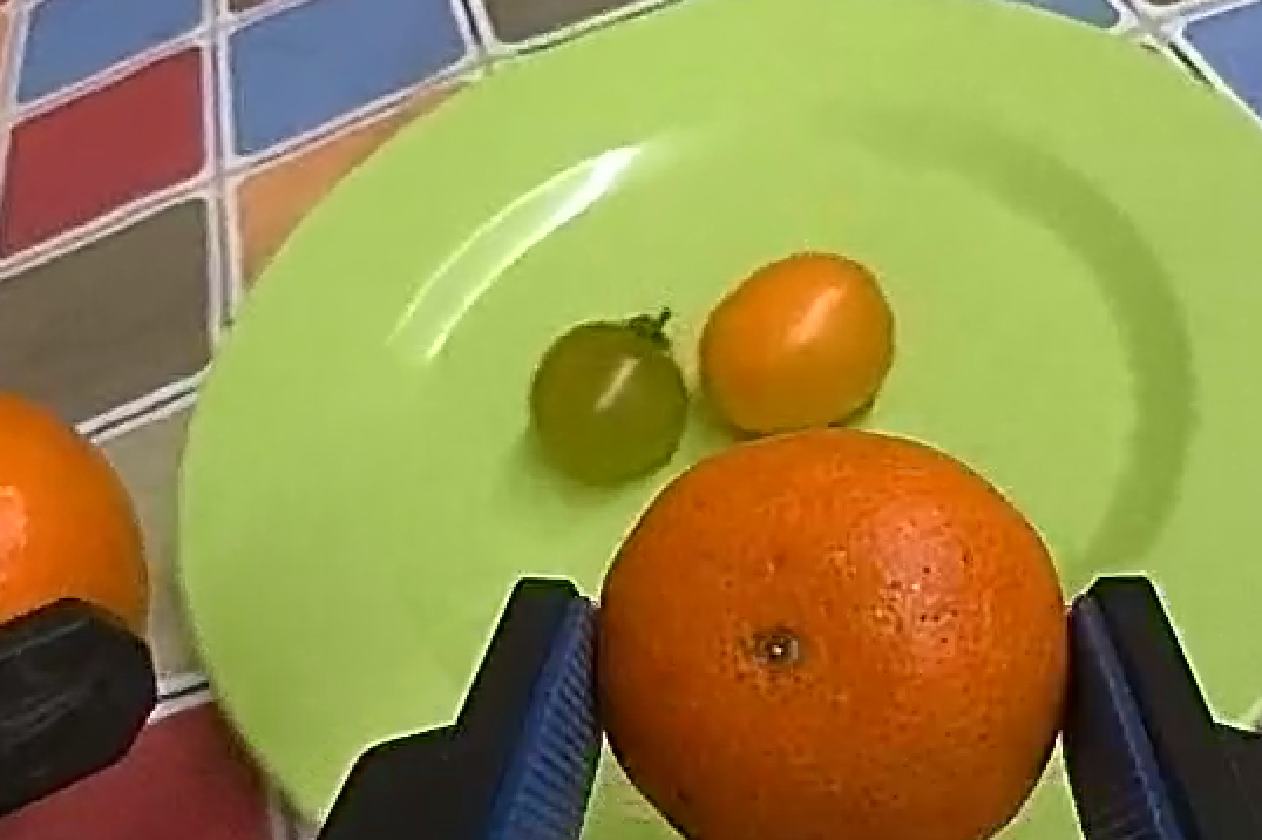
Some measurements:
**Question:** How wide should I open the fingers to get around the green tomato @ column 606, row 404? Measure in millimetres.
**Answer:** approximately 27mm

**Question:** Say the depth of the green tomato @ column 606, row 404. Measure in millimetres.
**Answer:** approximately 247mm

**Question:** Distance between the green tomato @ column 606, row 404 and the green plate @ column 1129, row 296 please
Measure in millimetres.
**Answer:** approximately 99mm

